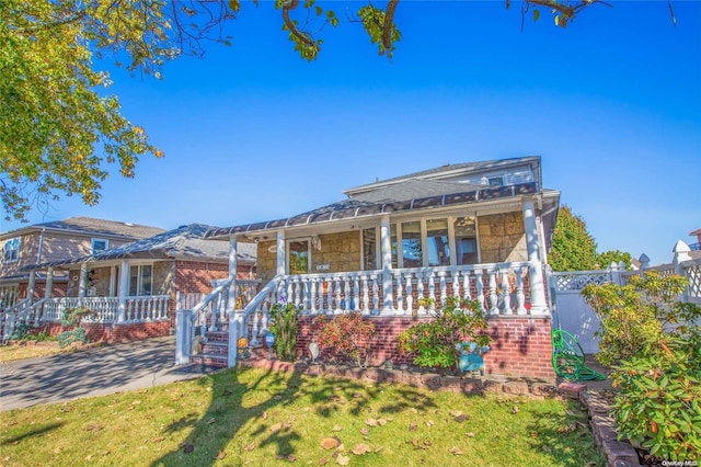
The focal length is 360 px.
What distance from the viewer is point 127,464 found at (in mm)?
4039

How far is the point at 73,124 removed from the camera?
10.8 meters

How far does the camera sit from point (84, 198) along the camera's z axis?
1335 centimetres

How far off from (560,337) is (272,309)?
6.24m

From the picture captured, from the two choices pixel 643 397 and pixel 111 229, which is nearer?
pixel 643 397

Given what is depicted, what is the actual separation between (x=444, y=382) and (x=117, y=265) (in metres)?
18.6

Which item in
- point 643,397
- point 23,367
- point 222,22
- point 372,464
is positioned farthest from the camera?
point 23,367

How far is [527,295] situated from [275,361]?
18.8 ft

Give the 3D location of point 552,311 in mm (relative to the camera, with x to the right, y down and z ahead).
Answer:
(5032, 1950, 8945)

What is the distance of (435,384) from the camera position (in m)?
5.72

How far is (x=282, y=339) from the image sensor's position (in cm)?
799

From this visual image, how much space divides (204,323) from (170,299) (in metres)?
7.74

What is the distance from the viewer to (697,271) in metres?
5.82

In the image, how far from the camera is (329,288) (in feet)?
27.6

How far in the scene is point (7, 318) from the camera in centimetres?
1781

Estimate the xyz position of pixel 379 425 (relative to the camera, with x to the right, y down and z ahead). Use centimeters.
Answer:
(37, 247, 462)

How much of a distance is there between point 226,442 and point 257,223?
22.2ft

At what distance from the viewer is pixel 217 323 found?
400 inches

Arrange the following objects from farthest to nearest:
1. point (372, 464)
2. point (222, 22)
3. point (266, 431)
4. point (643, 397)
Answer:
point (222, 22) > point (266, 431) > point (372, 464) > point (643, 397)

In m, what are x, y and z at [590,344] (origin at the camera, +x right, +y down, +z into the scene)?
(6.03, 2.79, 9.02)

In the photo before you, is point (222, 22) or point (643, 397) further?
point (222, 22)

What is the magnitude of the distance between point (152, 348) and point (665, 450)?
13.4 meters
